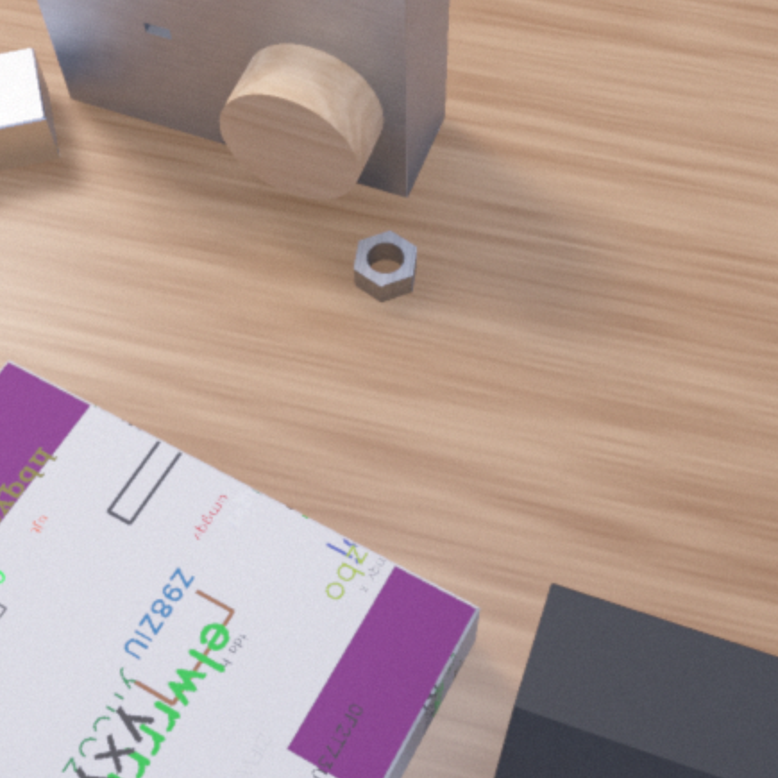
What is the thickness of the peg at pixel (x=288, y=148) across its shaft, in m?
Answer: 0.047 m
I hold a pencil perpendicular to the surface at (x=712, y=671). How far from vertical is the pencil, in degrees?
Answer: 0 deg
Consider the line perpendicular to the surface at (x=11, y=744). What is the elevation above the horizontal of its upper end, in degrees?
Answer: 90 deg
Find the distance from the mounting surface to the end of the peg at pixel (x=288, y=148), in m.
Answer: 0.022 m
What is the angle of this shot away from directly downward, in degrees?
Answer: 29 deg
